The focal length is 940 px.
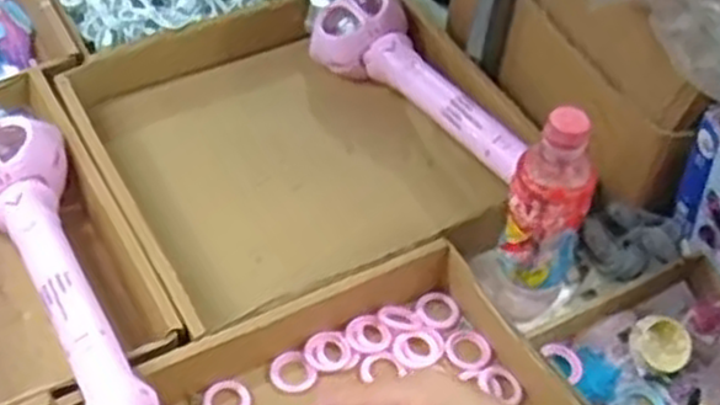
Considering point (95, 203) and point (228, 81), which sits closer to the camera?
point (95, 203)

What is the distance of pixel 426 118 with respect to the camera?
3.064 feet

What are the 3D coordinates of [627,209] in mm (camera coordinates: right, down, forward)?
(236, 7, 850)

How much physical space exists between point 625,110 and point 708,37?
0.130m

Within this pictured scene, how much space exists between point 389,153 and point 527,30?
0.566ft

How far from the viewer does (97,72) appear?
0.926 meters

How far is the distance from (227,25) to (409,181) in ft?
0.860

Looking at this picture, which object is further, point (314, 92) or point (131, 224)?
point (314, 92)

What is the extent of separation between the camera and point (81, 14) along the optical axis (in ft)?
3.191

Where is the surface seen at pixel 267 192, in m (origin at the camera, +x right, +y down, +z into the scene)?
(-0.086, -0.009, 0.876)

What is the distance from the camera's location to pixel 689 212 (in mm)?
816

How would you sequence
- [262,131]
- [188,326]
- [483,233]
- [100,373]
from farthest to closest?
1. [262,131]
2. [483,233]
3. [188,326]
4. [100,373]

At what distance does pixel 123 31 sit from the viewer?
95.3cm

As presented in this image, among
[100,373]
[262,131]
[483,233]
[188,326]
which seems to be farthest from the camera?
[262,131]

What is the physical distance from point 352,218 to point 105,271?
0.227 meters

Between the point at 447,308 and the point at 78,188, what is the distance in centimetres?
34.8

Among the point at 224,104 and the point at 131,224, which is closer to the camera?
the point at 131,224

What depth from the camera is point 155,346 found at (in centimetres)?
73.1

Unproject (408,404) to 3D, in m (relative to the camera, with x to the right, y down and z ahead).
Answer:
(0.018, 0.075, 0.353)

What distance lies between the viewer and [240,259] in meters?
0.830

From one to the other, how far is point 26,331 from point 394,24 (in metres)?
0.457

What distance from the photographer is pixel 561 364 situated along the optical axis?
2.510ft

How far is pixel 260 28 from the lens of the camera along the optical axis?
0.999m
